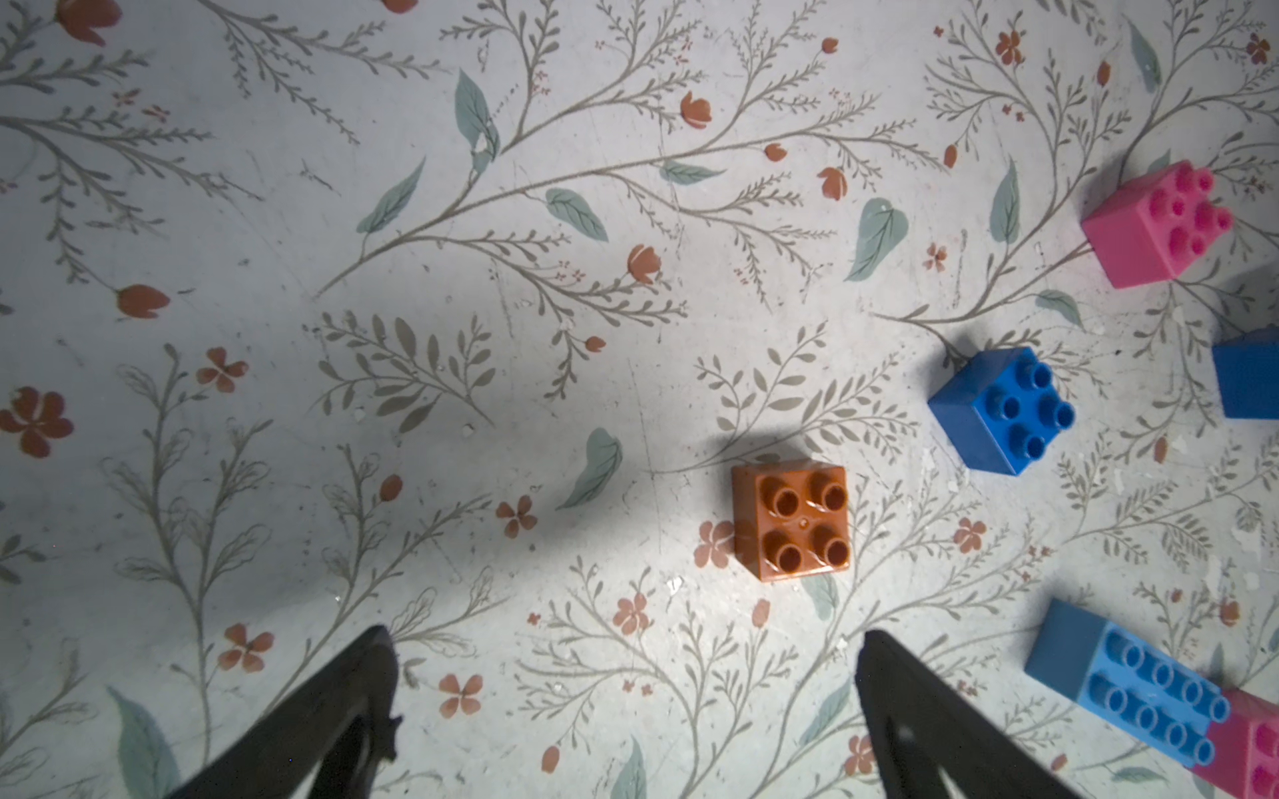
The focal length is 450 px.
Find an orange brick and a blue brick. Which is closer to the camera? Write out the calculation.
Orange brick: at (788, 497), depth: about 13.8 cm
Blue brick: at (1090, 658), depth: about 16.6 cm
Comparison: 13.8 < 16.6
Closer to the camera: orange brick
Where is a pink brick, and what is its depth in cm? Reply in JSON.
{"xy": [1156, 226], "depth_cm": 16.8}
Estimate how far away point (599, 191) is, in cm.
14.8
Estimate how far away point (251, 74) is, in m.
0.129
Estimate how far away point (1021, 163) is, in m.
0.180
